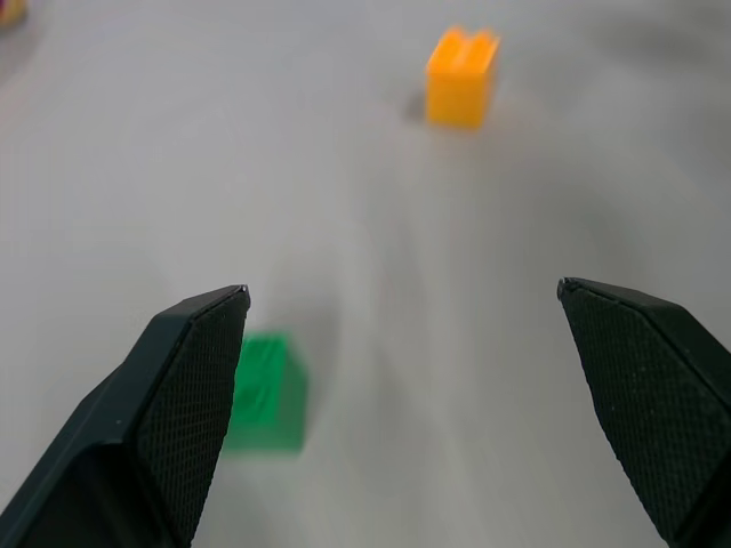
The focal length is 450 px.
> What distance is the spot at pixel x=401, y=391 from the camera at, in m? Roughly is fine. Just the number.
0.18
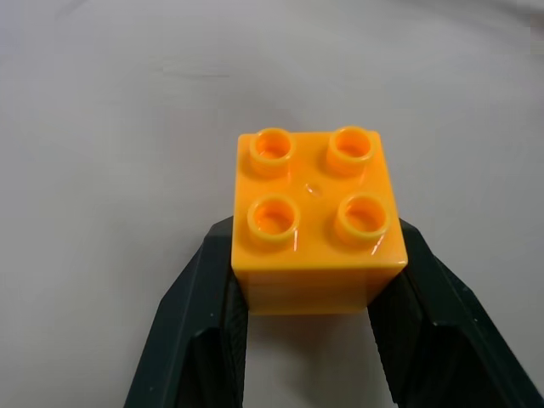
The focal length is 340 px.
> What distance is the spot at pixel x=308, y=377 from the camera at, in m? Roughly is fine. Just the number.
0.08
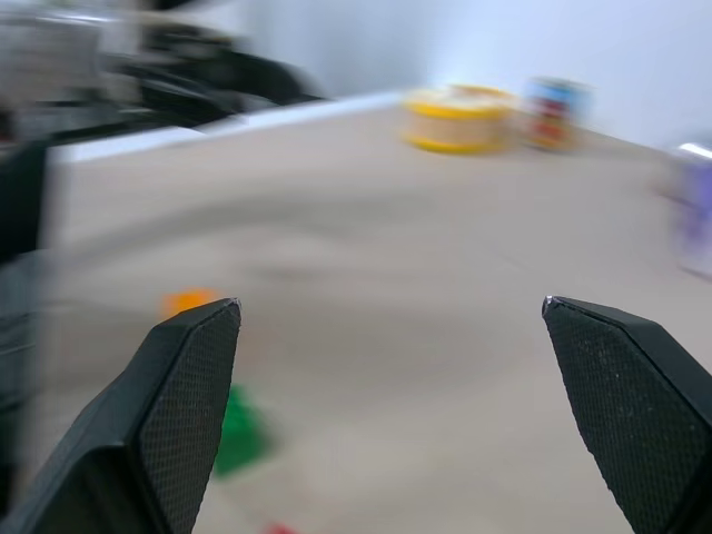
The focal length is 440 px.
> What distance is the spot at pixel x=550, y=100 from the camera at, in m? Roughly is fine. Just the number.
0.63
